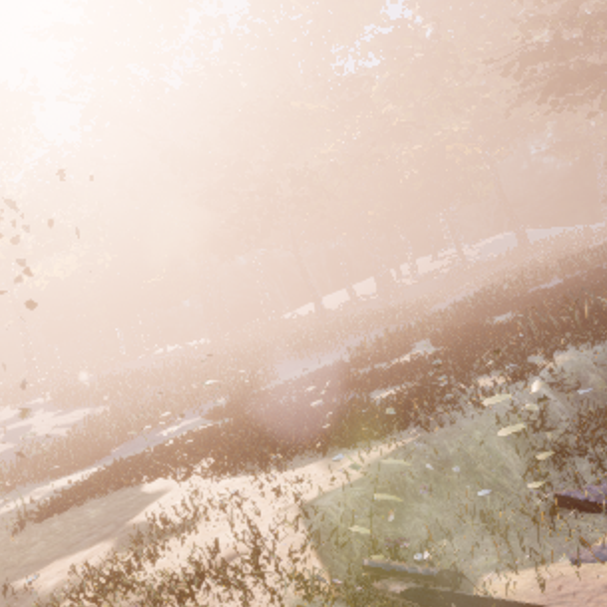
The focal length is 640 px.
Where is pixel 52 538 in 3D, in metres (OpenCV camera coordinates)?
(-6.33, 5.87, 15.31)

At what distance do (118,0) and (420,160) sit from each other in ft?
123

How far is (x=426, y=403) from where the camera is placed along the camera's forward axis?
14.1m

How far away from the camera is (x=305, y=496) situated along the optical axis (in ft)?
36.9

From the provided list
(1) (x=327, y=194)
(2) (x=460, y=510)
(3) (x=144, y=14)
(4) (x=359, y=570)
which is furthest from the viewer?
(3) (x=144, y=14)

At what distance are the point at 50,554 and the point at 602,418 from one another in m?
12.4

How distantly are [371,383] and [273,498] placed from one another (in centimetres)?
893

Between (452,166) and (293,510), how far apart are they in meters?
70.1

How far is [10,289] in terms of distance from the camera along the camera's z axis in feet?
177

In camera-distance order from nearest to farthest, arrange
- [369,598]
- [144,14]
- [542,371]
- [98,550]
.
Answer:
[369,598] → [98,550] → [542,371] → [144,14]

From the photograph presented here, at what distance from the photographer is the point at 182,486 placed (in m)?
15.9

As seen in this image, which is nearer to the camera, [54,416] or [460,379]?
[460,379]

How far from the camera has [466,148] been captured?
73.9m

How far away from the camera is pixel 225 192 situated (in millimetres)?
52435

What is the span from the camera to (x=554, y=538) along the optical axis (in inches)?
357

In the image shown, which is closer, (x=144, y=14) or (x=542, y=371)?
(x=542, y=371)

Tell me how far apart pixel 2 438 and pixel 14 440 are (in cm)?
146

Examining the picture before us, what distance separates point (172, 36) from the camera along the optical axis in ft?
195

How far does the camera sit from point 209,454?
60.8ft

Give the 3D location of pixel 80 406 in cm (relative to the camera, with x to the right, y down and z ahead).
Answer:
(-1537, 706, 4197)

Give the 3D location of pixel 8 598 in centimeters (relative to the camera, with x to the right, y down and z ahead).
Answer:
(-615, 611, 1259)

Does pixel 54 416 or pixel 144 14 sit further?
pixel 144 14

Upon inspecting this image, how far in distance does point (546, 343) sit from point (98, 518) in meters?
12.7
